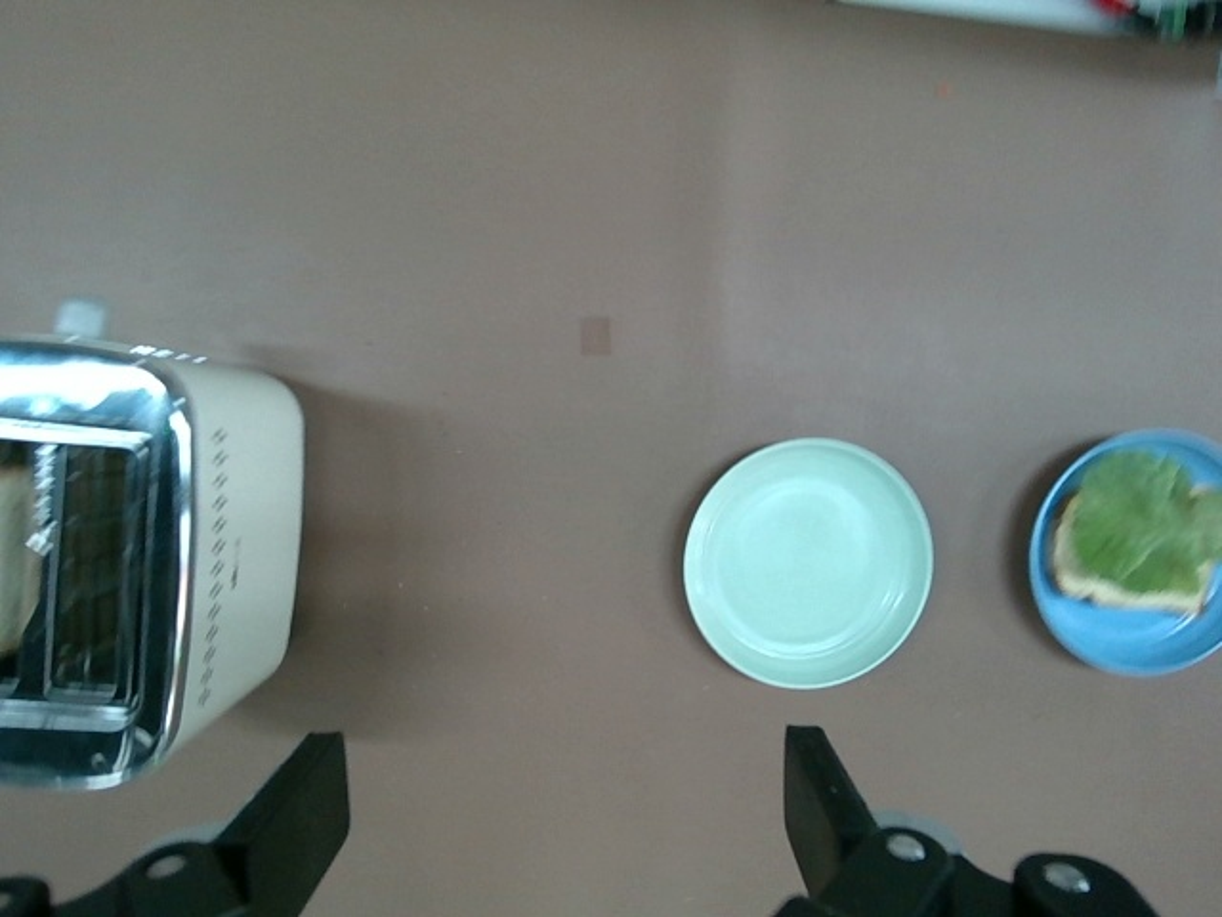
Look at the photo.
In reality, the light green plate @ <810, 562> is 20 cm wide.
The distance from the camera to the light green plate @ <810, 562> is 60 cm.
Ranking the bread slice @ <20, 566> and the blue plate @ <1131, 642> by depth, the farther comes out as the blue plate.
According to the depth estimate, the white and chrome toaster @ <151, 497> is 40 cm from the camera.
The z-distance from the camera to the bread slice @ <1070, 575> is 59 cm.
